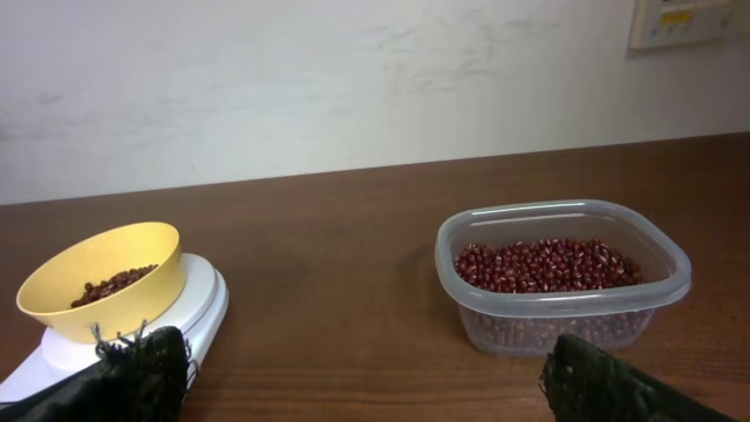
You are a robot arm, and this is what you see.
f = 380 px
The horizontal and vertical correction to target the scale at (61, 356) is 24.5cm to the left and 15.7cm down.
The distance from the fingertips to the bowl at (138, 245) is 35.3cm.
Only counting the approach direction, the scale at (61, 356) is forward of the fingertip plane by 14.8cm.
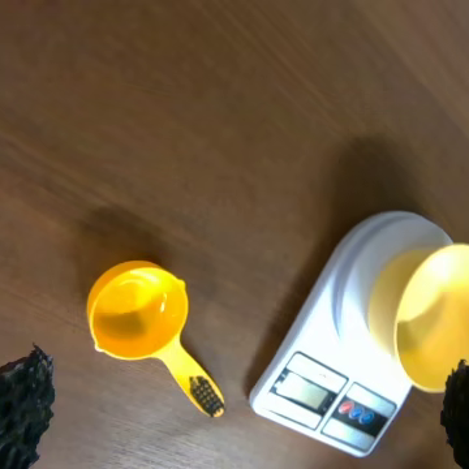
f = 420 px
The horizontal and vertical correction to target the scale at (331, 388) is 6.7cm to the right and 21.3cm down.
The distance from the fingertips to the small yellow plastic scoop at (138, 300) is 22.6cm.
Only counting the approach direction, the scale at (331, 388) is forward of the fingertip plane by 20.4cm.
